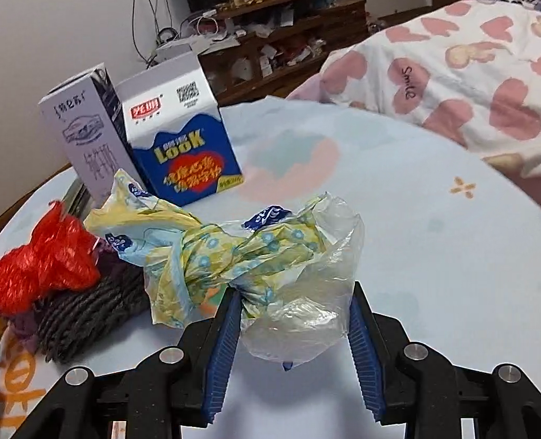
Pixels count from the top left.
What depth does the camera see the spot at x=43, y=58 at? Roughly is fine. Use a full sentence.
The spot at x=43, y=58 sits 132 cm from the camera.
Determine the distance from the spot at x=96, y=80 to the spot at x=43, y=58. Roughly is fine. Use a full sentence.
Between the spot at x=96, y=80 and the spot at x=43, y=58, the distance is 179 cm.
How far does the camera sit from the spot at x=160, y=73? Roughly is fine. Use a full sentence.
The distance from the camera to the spot at x=160, y=73 is 23 cm.
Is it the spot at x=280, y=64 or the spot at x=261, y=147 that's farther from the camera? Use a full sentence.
Looking at the spot at x=280, y=64 and the spot at x=261, y=147, the one further back is the spot at x=280, y=64.
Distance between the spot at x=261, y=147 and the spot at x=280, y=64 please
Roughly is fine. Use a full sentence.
The 3D distance between the spot at x=261, y=147 and the spot at x=280, y=64 comes to 179 cm.
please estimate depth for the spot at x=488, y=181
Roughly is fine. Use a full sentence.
The spot at x=488, y=181 has a depth from the camera of 19 cm.
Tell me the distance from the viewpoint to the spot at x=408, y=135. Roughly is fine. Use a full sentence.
The camera sees the spot at x=408, y=135 at a depth of 25 cm.
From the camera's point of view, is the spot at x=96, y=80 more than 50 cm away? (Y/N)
N.
